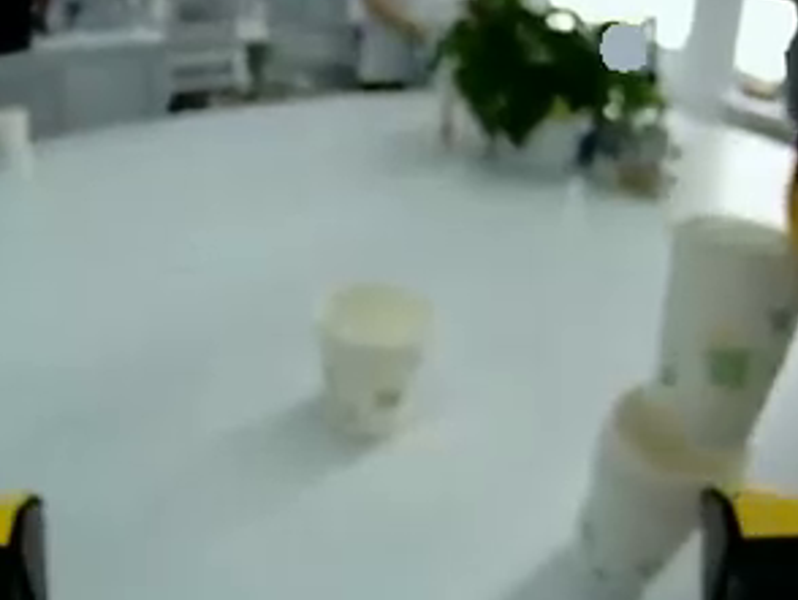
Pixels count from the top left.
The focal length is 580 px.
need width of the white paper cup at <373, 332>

Around 5.6 cm across.

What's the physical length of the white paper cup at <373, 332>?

9.8 cm or so.

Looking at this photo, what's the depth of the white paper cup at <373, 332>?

34.1 cm, roughly.

